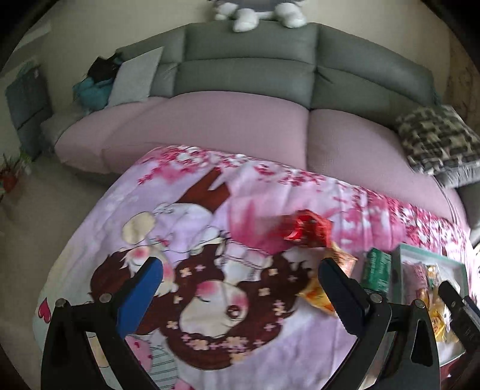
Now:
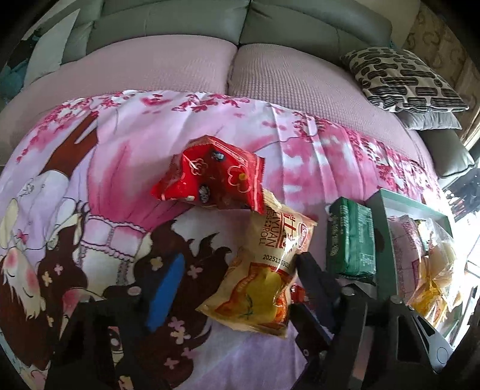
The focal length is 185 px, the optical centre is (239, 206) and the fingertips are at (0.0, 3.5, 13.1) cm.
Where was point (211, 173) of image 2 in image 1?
[308, 229]
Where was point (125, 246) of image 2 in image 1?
[255, 261]
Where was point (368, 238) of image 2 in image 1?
[385, 272]
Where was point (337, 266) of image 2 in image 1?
[364, 284]
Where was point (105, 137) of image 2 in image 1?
[235, 192]
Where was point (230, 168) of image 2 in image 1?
[318, 227]
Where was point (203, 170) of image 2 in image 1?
[306, 228]
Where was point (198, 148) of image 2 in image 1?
[304, 216]
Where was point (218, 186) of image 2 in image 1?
[311, 235]
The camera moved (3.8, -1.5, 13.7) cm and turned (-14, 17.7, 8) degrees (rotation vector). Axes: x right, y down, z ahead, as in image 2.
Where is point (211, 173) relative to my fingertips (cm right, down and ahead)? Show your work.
Same point in image 1: (308, 229)
Lens distortion: too large to triangulate
Estimated depth ≈ 11.9 cm
Right of the camera = (x − centre x) × depth ÷ focal length = (211 − 239) × 11.9 ÷ 185 = -1.8 cm
Down from the camera = (y − centre y) × depth ÷ focal length = (173 − 206) × 11.9 ÷ 185 = -2.1 cm
Offset = (right, down, depth) − fingertips = (-1.8, -2.1, 11.9) − (0.0, 3.5, 13.1) = (-1.8, -5.6, -1.2) cm
Is that point where the fingertips would close? no
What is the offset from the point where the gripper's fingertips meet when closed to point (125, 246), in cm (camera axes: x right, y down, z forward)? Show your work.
Same point in image 1: (255, 261)
Lens distortion: too large to triangulate
Estimated depth ≈ 12.1 cm
Right of the camera ≈ -8.8 cm
Down from the camera ≈ 3.1 cm
Offset = (right, down, depth) − fingertips = (-8.8, 3.1, 12.1) − (0.0, 3.5, 13.1) = (-8.8, -0.4, -1.0) cm
Is that point where the fingertips would close? no
